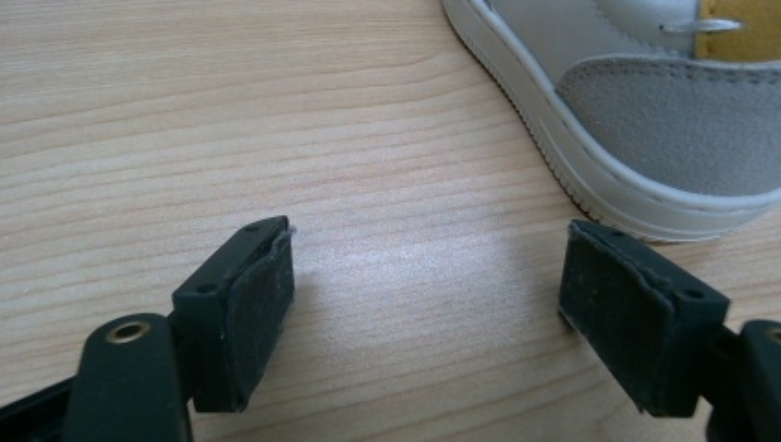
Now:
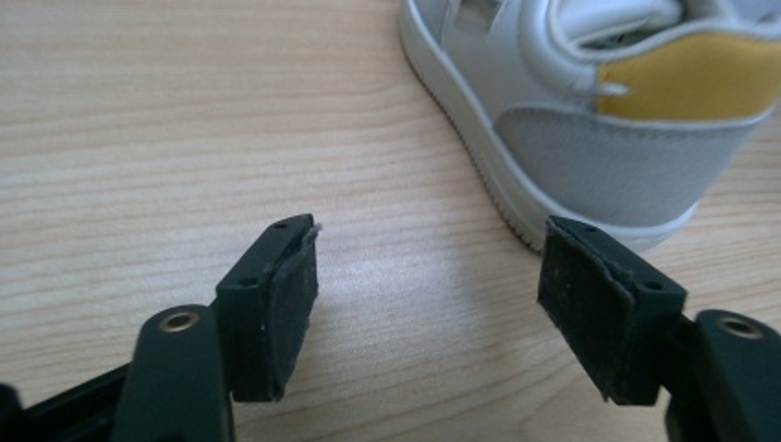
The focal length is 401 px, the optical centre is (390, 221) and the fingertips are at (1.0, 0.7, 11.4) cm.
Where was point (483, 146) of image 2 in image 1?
[542, 113]
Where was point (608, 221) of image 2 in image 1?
[700, 191]
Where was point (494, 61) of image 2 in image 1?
[558, 11]
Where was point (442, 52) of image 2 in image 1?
[492, 11]
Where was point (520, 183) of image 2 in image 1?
[588, 151]
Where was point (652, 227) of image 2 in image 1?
[757, 195]
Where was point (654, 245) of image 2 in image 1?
[757, 217]
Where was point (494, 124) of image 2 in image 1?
[556, 86]
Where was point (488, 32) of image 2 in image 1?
out of view
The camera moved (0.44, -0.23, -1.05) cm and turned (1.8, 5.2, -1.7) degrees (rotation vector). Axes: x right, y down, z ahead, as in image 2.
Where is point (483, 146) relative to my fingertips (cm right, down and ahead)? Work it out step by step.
Match in image 1: (542, 113)
Lens distortion: small
With the camera's turn undone = (542, 113) rotated by (-1.8, -5.2, 1.7) degrees = (503, 133)
Shift in x = 503 - 483 = 20 px
Pixels from centre = 503 - 390 = 113 px
Depth = (focal length * move right - pixels from centre * move ahead) / shift = (401 * 0.44 - 113 * (-1.05)) / 20 = (176.44 - (-118.65)) / 20 = 295.09 / 20 = 14.8 cm
Right of the camera = (x - centre x) * depth / focal length = (483 - 390) * 14.8 / 401 = 3.4 cm
Down from the camera = (y - centre y) * depth / focal length = (146 - 221) * 14.8 / 401 = -2.8 cm
Offset = (right, down, depth) - fingertips = (3.4, -2.8, 14.8) - (1.0, 0.7, 11.4) = (2.4, -3.5, 3.4) cm
Between the fingers? no
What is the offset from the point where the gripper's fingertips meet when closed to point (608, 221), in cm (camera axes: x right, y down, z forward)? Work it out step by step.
Match in image 1: (700, 191)
Lens distortion: small
With the camera's turn undone = (700, 191) rotated by (-1.8, -5.2, 1.7) degrees = (646, 213)
Shift in x = 646 - 608 = 38 px
Pixels from centre = 646 - 390 = 256 px
Depth = (focal length * move right - pixels from centre * move ahead) / shift = (401 * 0.44 - 256 * (-1.05)) / 38 = (176.44 - (-268.8)) / 38 = 445.24 / 38 = 11.7 cm
Right of the camera = (x - centre x) * depth / focal length = (608 - 390) * 11.7 / 401 = 6.4 cm
Down from the camera = (y - centre y) * depth / focal length = (221 - 221) * 11.7 / 401 = 0.0 cm
Offset = (right, down, depth) - fingertips = (6.4, 0.0, 11.7) - (1.0, 0.7, 11.4) = (5.4, -0.7, 0.3) cm
Between the fingers? no
